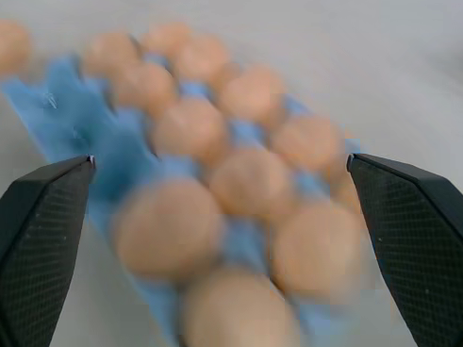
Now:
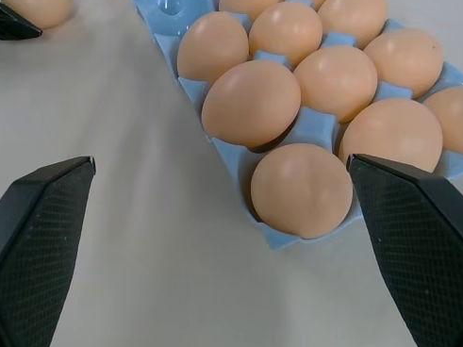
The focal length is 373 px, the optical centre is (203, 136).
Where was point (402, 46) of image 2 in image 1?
[306, 135]
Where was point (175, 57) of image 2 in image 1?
hidden
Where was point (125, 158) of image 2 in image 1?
hidden
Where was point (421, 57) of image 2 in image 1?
[325, 144]
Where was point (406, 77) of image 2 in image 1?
[316, 167]
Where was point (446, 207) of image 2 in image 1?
on the gripper
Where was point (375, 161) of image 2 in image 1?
on the gripper
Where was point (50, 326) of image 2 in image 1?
on the gripper
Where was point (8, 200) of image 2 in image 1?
on the gripper
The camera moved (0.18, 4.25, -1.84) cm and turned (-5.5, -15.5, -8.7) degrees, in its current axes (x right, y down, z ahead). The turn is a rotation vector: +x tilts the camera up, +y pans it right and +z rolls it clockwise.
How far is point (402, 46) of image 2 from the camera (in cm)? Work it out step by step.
Same point in image 1: (306, 135)
Lens distortion: small
Without the rotation = (306, 135) rotated by (5.5, 15.5, 8.7) degrees = (428, 123)
Parallax in y = 123 - 46 = 77 px
Pixels from centre = 123 - 136 = -13 px
Depth = (focal length × move down - pixels from centre × move ahead) / parallax = (373 × 4.25 - (-13) × (-1.84)) / 77 = (1585.25 - 23.92) / 77 = 1561.33 / 77 = 20.3 cm
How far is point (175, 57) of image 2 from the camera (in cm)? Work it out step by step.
Same point in image 1: hidden, so can't triangulate
Depth ≈ 22.8 cm
